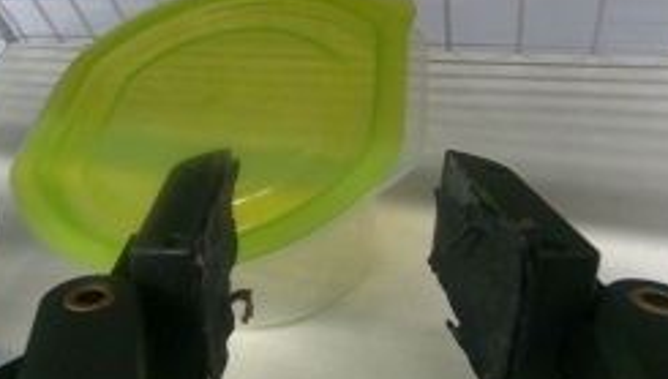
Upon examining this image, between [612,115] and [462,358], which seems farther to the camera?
[612,115]

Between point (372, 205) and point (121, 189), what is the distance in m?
0.083

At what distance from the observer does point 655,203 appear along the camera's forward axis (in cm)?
18.1

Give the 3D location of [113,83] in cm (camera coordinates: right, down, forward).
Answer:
(-6.7, -3.2, 17.2)

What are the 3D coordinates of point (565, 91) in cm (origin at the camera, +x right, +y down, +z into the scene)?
(7.9, -3.4, 21.2)

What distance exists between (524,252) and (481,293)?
0.058 ft

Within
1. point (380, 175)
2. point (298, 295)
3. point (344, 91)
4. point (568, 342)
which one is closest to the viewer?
point (568, 342)

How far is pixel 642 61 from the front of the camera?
0.215m

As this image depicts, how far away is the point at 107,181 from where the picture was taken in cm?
15.1

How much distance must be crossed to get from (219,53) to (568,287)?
0.415 feet

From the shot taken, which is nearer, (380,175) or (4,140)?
(380,175)

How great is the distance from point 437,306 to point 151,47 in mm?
116

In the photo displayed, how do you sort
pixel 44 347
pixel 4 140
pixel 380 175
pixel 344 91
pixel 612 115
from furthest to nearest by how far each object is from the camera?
pixel 4 140 → pixel 612 115 → pixel 344 91 → pixel 380 175 → pixel 44 347

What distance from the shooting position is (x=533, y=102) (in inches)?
8.35

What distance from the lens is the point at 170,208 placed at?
8.2cm

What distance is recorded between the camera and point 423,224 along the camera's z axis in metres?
0.190

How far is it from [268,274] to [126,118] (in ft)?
0.215

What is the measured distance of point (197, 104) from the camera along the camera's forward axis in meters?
0.166

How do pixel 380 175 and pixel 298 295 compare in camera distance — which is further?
pixel 298 295

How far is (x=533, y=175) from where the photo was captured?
19.4 centimetres

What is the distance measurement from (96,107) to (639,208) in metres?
0.161

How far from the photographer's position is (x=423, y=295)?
0.176 metres

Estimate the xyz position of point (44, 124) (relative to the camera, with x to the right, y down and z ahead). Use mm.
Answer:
(-82, -19, 160)
